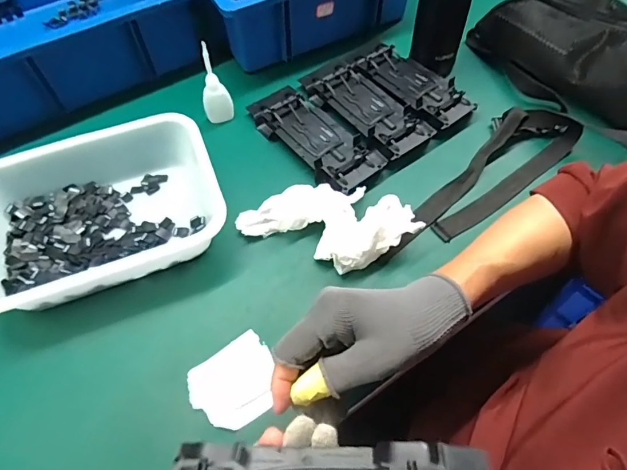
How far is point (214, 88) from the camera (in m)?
0.526
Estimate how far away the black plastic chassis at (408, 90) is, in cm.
59.4
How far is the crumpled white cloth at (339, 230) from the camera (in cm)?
47.3
